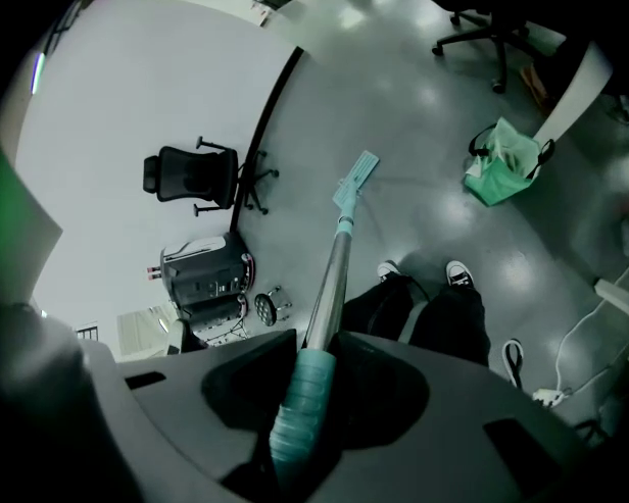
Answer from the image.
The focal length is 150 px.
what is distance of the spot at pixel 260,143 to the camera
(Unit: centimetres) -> 141.6 cm.
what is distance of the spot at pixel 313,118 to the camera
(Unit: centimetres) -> 91.8 cm.
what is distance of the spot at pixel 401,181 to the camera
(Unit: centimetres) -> 62.2 cm.
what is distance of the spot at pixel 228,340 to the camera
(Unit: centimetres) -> 214.1 cm.
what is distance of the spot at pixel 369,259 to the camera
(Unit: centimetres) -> 79.5 cm.
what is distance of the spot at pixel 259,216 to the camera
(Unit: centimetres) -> 154.4 cm.
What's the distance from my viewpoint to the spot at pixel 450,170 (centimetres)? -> 46.8 cm.
